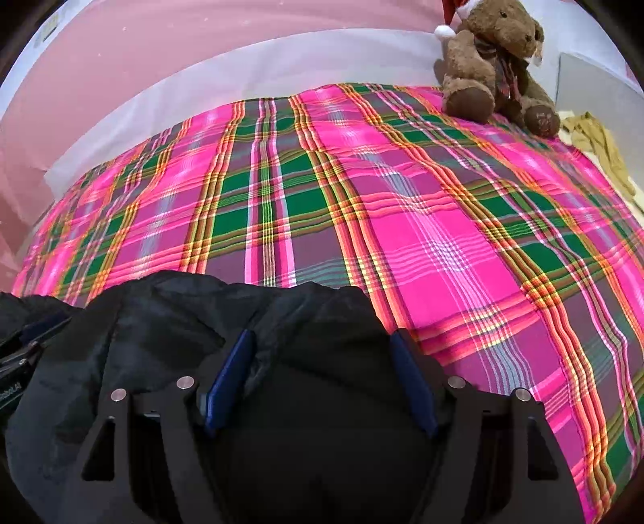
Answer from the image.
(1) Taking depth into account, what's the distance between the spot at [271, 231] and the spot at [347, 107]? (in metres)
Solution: Approx. 0.367 metres
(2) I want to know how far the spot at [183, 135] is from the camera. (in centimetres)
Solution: Approx. 43.7 centimetres
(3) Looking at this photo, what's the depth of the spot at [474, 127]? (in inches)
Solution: Approx. 13.4 inches
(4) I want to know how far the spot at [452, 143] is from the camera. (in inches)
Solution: Approx. 11.5 inches
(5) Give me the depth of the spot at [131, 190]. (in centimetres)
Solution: Approx. 33.9 centimetres
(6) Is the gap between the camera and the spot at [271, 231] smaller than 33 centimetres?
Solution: Yes
